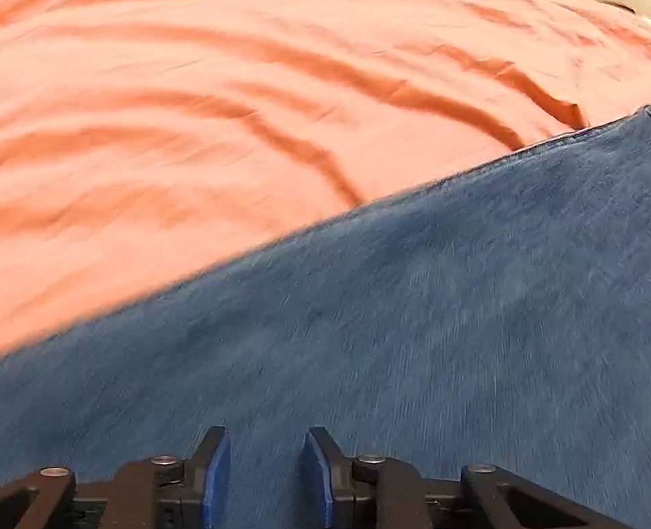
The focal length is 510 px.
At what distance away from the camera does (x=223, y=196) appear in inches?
10.20

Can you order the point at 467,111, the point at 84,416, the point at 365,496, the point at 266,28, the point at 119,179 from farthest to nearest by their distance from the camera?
the point at 266,28 > the point at 467,111 > the point at 119,179 > the point at 84,416 > the point at 365,496

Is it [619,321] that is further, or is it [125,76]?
[125,76]

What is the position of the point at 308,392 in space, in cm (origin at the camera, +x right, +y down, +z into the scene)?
(-0.5, 4.4, 16.9)

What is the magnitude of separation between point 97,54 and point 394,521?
0.428 m

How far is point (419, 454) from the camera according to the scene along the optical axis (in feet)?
0.528

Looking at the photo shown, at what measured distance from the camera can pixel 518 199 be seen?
24.6cm

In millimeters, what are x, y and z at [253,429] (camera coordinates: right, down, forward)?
(-22, 52, 154)

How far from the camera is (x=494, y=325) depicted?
0.659ft

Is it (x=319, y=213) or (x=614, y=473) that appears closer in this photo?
(x=614, y=473)

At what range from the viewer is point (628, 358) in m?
0.193

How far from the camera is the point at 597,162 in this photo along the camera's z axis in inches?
11.01

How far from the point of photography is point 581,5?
1.889ft

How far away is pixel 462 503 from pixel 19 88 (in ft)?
1.363

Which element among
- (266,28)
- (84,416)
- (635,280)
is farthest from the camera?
(266,28)

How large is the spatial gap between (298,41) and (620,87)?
1.062ft

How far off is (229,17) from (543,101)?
0.948 ft

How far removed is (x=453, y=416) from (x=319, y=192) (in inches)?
5.52

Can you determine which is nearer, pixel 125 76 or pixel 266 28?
pixel 125 76

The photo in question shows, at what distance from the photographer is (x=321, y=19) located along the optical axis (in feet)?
1.424

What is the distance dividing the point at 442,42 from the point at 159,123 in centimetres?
26.4

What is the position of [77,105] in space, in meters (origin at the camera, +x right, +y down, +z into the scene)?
(-0.170, -0.117, 0.314)

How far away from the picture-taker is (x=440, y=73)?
1.213ft
